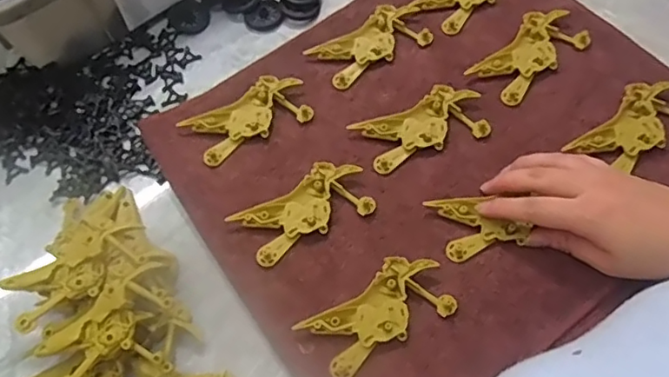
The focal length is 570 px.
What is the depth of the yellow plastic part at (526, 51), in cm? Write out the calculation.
Endpoints: (504, 104), (584, 30)
True span ≈ 9.3 cm
Apparent span = √((584 − 504)² + (104 − 30)²) = 109 px
Depth = focal length × true span ÷ apparent span = 570 × 9.3 ÷ 109 = 48.6 cm
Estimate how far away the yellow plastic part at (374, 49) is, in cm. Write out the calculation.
Endpoints: (316, 58), (421, 1)
True span ≈ 10.6 cm
Apparent span = √((421 − 316)² + (58 − 1)²) = 119 px
Depth = focal length × true span ÷ apparent span = 570 × 10.6 ÷ 119 = 50.8 cm
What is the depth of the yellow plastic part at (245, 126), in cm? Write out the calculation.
Endpoints: (194, 132), (301, 80)
True span ≈ 10.1 cm
Apparent span = √((301 − 194)² + (132 − 80)²) = 119 px
Depth = focal length × true span ÷ apparent span = 570 × 10.1 ÷ 119 = 48.4 cm
